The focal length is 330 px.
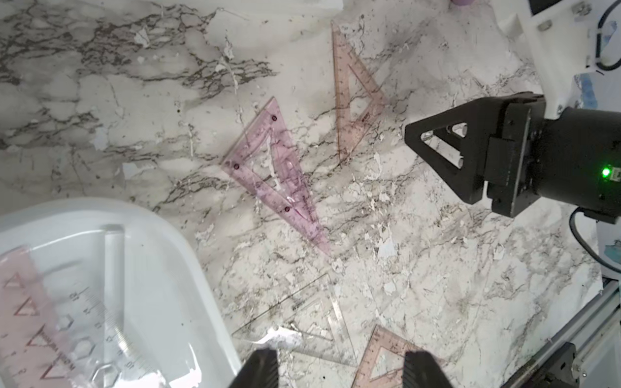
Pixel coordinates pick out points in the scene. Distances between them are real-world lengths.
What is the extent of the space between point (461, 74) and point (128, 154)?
0.347 meters

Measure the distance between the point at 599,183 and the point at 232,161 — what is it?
229 millimetres

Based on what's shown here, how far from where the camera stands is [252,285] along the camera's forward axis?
0.850 ft

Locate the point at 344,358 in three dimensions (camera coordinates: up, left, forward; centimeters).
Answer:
(-13.6, -3.2, 29.8)

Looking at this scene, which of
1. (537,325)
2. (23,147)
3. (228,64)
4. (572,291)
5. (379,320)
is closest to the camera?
(23,147)

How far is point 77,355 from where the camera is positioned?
0.670 ft

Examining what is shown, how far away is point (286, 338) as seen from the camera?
27.2cm

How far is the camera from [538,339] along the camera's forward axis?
455 mm

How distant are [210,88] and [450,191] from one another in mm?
270

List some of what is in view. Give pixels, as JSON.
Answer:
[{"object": "clear set square", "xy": [281, 328]}, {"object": "clear ruler", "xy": [108, 317]}]

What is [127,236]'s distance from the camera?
219 mm

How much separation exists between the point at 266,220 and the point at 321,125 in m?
0.089

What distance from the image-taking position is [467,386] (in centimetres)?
37.9

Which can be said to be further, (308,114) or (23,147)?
(308,114)

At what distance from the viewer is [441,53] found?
35.5cm

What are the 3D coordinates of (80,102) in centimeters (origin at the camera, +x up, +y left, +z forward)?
(5.2, 13.6, 20.7)

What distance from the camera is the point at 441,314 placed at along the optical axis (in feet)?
1.174

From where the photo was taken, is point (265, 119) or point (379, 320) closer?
point (265, 119)
